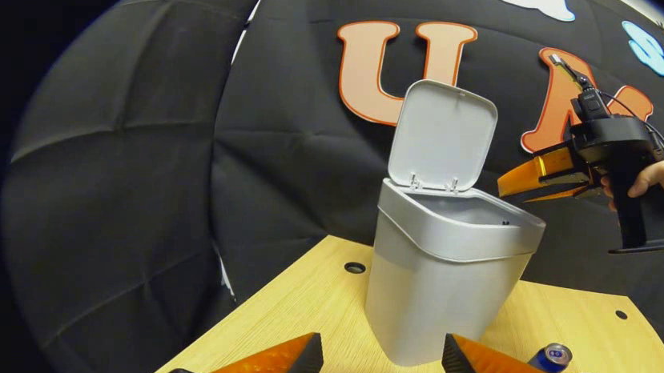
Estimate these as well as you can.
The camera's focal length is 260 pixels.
1. Please tell me the depth of the garbage bin near 443,293 as seen from the camera. I need it in cm. Roughly is fine.
Approx. 26 centimeters.
2. Which has more distance from the camera: the spot at pixel 207,296 or the spot at pixel 395,158?
The spot at pixel 207,296.
3. is the pop can near 551,358 nearer to camera compared to the spot at pixel 263,347
True or false?
True.
4. What is the true 3D distance from the spot at pixel 395,158 to the pop can near 551,358 in cm? Roughly is fine.
Approx. 44 centimeters.
5. How much distance separates the camera from the spot at pixel 409,352 in cm? Roughly is fine.
Approx. 29 centimeters.
6. I'd like to know the distance between the garbage bin near 443,293 and the spot at pixel 409,352. I need it in cm. Roughly is fine.
Approx. 14 centimeters.
7. Would the spot at pixel 269,114 be more than 100 centimeters from the camera in this shot? True or false?
False.
8. quick check: the spot at pixel 225,290 or the spot at pixel 458,295 closer to cam?
The spot at pixel 458,295.
